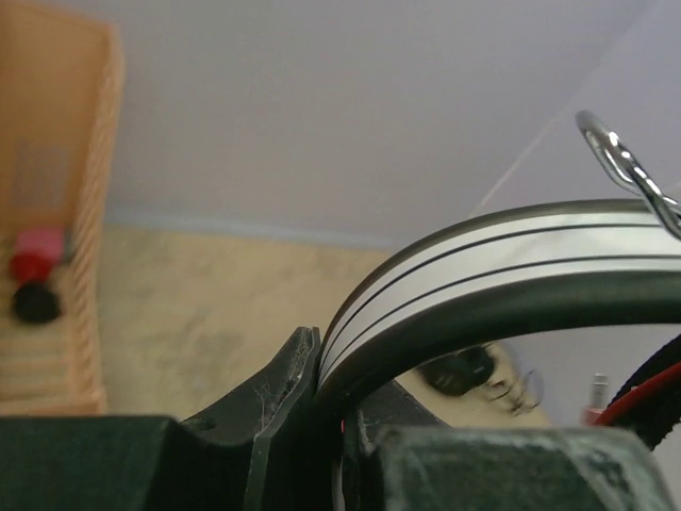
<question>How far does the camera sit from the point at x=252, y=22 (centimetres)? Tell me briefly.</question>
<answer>It's roughly 51.0 cm from the lens.</answer>
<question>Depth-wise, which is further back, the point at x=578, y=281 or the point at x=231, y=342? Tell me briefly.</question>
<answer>That's the point at x=231, y=342.</answer>
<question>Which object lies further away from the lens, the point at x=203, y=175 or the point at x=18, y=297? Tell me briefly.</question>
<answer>That's the point at x=203, y=175.</answer>
